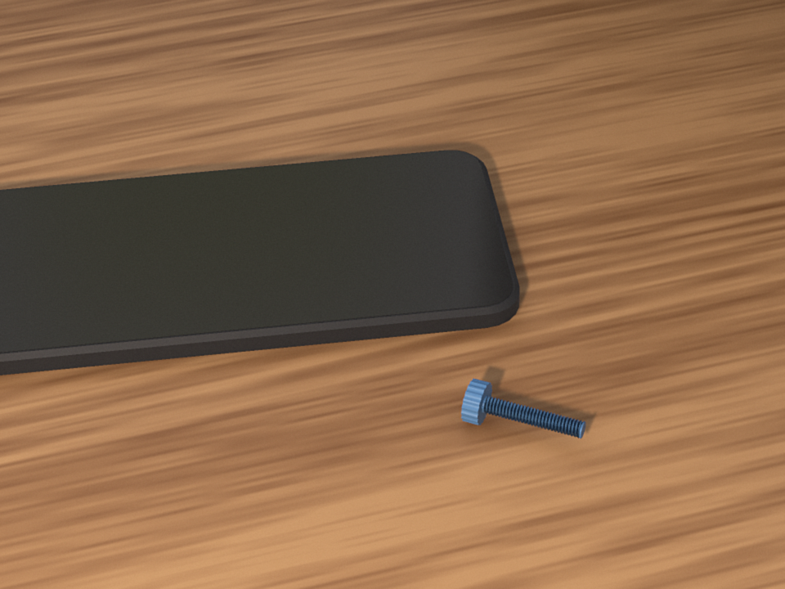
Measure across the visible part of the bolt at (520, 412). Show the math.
Actual size ~ 3.3 cm
Endpoints: (463, 398), (585, 429)
Size in the image = sqrt((585 - 463)**2 + (429 - 398)**2) = 126 px
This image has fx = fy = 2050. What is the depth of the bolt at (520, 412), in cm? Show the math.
Depth = focal length * actual size / size in the image = 2050 * 3.3 / 126 = 53.7 cm
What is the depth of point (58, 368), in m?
0.573
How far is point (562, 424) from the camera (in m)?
0.547
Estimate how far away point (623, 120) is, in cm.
66.2
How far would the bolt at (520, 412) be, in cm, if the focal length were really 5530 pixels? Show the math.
Depth = focal length * actual size / size in the image = 5530 * 3.3 / 126 = 144.8 cm
